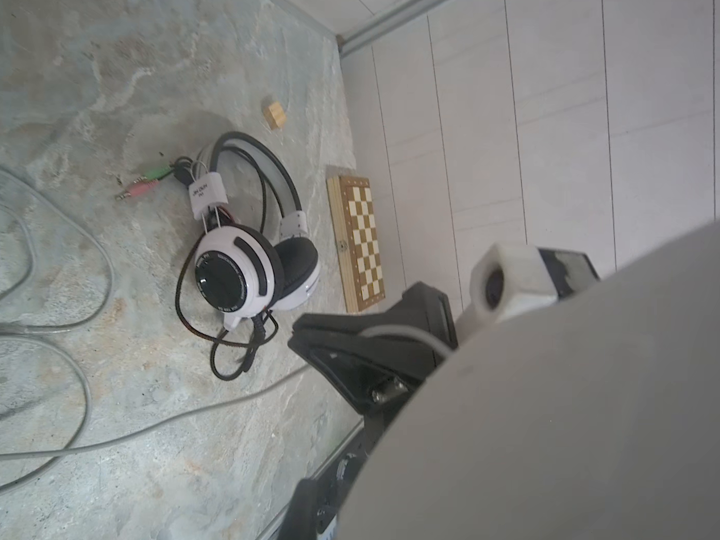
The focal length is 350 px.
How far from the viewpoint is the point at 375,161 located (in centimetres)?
83.3

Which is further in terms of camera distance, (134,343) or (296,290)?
(296,290)

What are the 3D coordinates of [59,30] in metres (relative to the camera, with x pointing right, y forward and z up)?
(-0.270, 0.299, 0.200)

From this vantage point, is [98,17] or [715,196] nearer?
[98,17]

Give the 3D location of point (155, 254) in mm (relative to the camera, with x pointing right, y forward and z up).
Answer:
(-220, 350, 14)

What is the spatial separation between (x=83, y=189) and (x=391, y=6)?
2.227ft

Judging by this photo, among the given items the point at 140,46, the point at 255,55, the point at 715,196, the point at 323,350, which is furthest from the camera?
the point at 715,196

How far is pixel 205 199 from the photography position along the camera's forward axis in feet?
1.203

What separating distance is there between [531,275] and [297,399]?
442mm

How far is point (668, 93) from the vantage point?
0.607m

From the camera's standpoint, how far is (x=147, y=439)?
31.7cm

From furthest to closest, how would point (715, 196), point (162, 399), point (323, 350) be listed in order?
1. point (715, 196)
2. point (162, 399)
3. point (323, 350)

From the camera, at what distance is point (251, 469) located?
0.426 metres

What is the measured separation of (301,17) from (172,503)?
2.388 feet

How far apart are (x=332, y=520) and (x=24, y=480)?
44.0 cm

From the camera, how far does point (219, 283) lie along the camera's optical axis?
0.356m

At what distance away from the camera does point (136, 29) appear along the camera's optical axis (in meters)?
0.364

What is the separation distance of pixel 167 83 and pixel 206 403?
347 mm

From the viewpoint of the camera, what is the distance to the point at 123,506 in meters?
0.289

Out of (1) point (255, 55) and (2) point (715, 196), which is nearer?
(1) point (255, 55)

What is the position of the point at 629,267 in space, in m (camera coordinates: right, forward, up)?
(0.058, 0.083, 0.000)

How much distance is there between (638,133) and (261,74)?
0.608 metres

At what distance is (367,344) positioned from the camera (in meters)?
0.193
